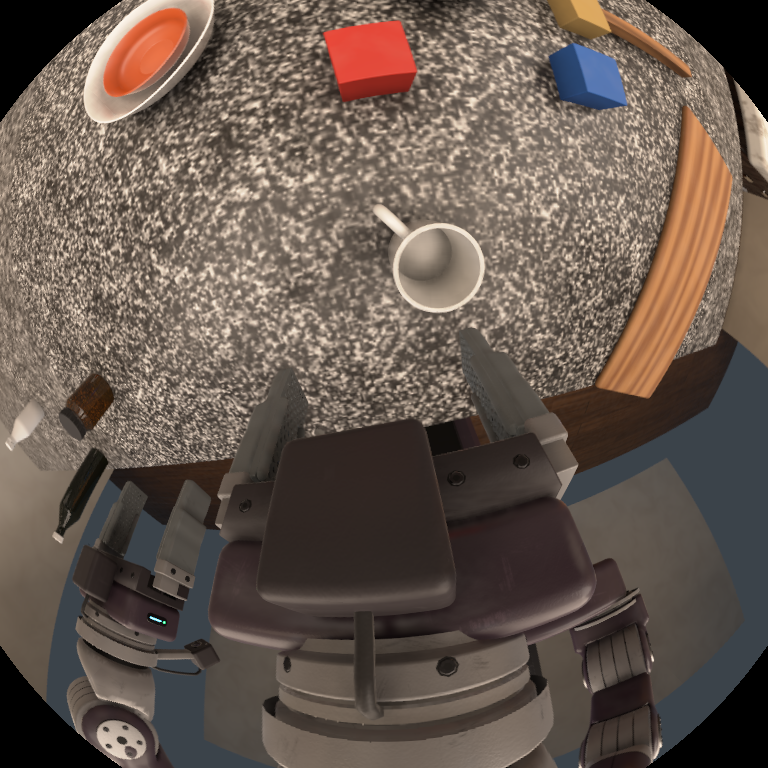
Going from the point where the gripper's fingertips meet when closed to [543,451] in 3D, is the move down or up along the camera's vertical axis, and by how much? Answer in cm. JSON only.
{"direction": "down", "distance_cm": 2.7}

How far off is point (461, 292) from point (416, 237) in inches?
3.46

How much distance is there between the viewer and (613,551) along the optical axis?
218.0 centimetres

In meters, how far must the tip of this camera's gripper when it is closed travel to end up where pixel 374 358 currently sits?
0.217

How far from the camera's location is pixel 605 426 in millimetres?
1953

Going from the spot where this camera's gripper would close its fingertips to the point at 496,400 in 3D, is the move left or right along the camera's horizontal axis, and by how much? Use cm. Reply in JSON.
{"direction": "right", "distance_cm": 4.5}

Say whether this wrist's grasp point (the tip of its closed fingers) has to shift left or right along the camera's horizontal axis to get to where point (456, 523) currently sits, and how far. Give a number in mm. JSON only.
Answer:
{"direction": "right", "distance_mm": 20}

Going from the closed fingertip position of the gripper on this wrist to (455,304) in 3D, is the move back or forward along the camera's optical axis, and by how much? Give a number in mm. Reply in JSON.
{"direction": "forward", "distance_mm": 81}

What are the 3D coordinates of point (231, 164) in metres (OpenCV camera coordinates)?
(-0.167, -0.241, 0.208)

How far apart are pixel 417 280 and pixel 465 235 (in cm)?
10.9

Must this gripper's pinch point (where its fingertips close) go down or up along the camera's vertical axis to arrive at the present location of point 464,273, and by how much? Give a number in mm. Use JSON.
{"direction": "up", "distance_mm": 100}

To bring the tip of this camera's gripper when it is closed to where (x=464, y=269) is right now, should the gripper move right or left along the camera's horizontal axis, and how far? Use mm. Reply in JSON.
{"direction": "right", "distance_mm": 83}

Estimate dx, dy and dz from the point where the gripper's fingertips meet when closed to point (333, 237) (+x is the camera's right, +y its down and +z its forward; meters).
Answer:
(-0.052, -0.152, 0.117)

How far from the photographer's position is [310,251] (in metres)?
0.283

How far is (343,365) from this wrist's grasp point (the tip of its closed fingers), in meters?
0.226

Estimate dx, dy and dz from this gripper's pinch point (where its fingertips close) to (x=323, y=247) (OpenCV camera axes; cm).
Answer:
(-6.4, -14.3, 12.3)

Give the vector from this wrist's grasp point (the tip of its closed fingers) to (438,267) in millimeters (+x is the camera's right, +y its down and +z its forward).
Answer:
(65, -124, 139)

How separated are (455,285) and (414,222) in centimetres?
7.5

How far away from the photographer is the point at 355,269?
0.984ft

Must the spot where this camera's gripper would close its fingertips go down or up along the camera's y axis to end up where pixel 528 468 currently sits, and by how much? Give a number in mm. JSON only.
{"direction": "down", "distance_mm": 30}
